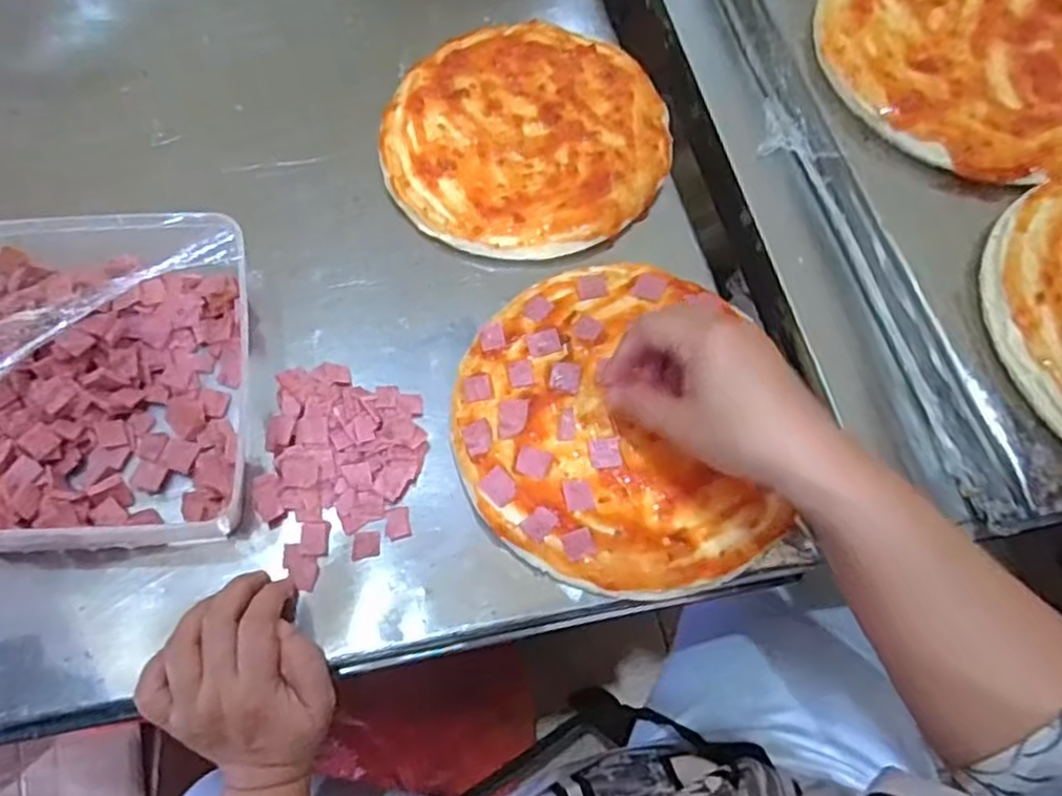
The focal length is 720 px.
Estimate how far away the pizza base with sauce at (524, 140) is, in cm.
50.8
